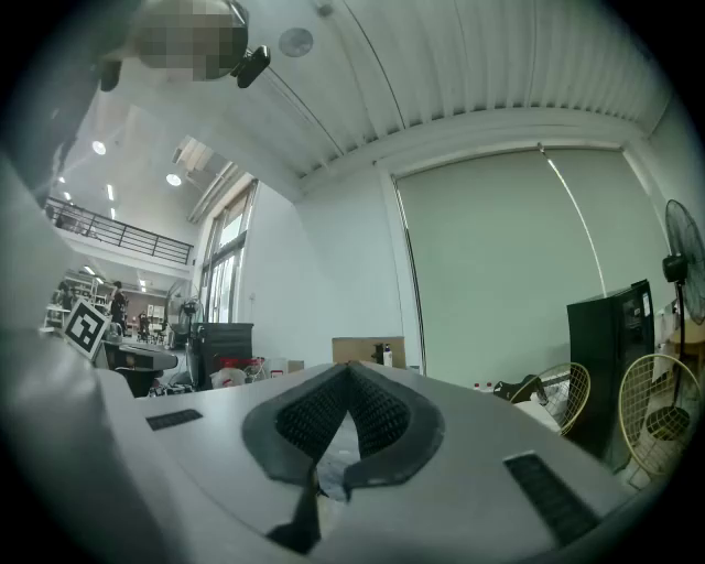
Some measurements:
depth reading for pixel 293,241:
6.0 feet
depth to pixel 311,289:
5.2 feet
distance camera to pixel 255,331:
6.2 feet
